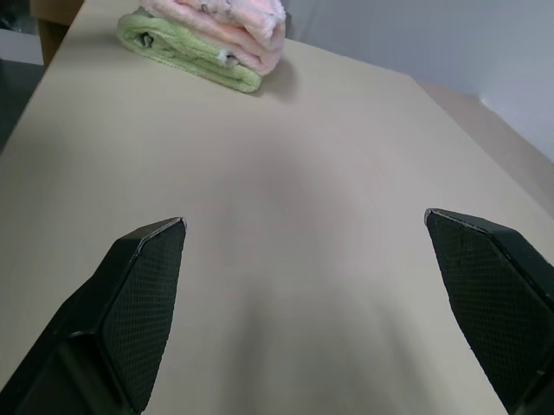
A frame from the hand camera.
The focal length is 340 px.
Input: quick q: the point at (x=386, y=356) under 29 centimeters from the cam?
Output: yes
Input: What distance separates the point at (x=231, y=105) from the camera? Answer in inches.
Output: The camera is 13.9 inches from the point at (x=231, y=105).
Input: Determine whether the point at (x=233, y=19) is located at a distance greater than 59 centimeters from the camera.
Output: no
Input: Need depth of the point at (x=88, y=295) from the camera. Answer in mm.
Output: The depth is 61 millimeters.
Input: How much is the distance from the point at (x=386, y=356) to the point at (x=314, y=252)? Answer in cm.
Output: approx 7.4 centimeters
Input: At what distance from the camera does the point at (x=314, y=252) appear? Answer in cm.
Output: I'd estimate 22.4 centimeters.
